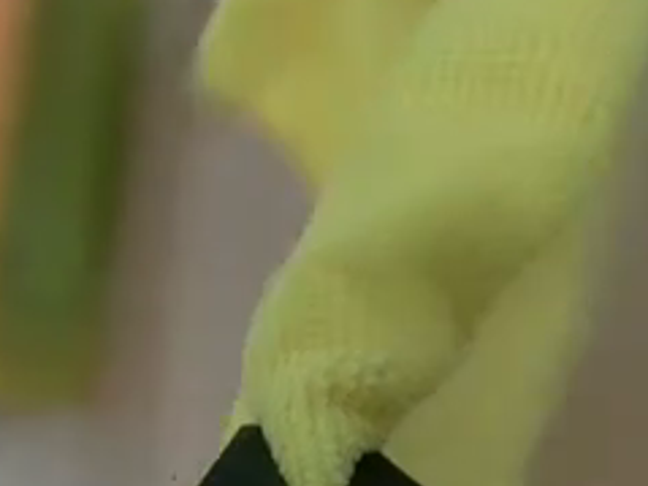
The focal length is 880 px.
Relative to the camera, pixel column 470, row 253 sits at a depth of 4.4 inches.
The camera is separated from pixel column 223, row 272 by 12.5 inches.
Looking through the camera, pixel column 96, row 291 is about 13.2 inches away.
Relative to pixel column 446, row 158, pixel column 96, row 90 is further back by 9.1 inches.
